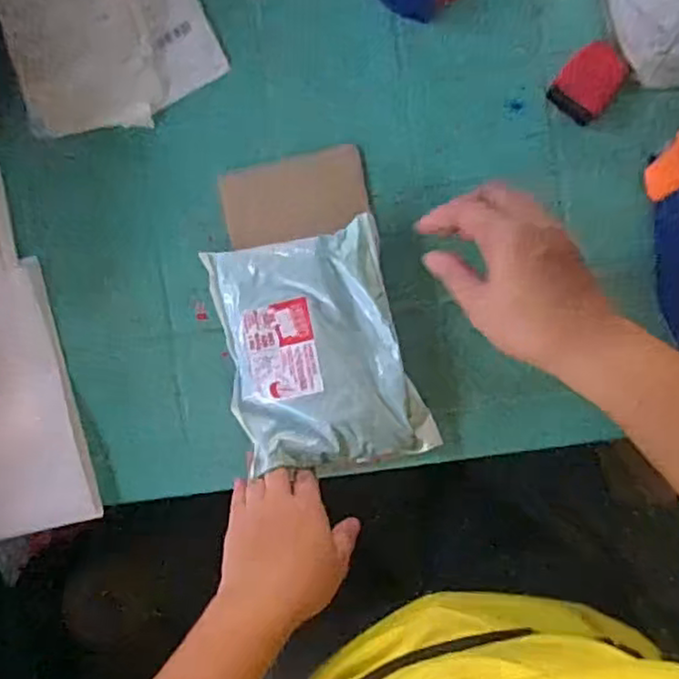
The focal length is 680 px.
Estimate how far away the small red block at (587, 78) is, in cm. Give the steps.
Edges: (615, 47), (559, 111)
Actual size: about 6.5 cm
Size in pixels = sqrt((615 - 559)^2 + (111 - 47)^2) = 85 px
Depth = focal length * actual size / size in pixels = 680 * 6.5 / 85 = 52.0 cm
